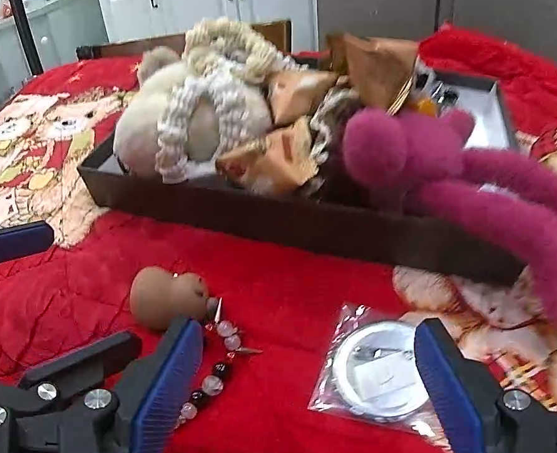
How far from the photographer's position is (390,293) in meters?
0.201

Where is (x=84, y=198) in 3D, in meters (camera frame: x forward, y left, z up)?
(0.289, 0.161, 0.022)

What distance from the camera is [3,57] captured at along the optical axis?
1.941m

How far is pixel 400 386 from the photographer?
16.0 cm

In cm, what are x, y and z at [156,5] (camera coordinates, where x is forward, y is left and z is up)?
(164.9, 63.7, 110.8)

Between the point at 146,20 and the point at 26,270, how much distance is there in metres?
1.917

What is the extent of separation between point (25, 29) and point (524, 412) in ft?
6.962

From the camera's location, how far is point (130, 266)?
0.777 feet

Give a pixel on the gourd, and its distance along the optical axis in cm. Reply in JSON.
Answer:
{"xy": [166, 296], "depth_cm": 19.1}

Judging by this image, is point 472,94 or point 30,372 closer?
point 30,372

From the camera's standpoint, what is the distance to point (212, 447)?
0.504 feet

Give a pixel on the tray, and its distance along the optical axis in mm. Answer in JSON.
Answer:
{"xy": [288, 220], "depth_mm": 219}

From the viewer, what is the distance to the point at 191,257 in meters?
0.238

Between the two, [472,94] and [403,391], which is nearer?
[403,391]

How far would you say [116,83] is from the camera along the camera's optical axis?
18.29 inches

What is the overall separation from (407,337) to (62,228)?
0.260 m

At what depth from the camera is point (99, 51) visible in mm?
629

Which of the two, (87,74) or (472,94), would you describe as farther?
(87,74)

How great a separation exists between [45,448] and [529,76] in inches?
19.56

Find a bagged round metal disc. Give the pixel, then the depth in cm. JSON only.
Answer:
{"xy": [380, 376], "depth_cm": 16.6}
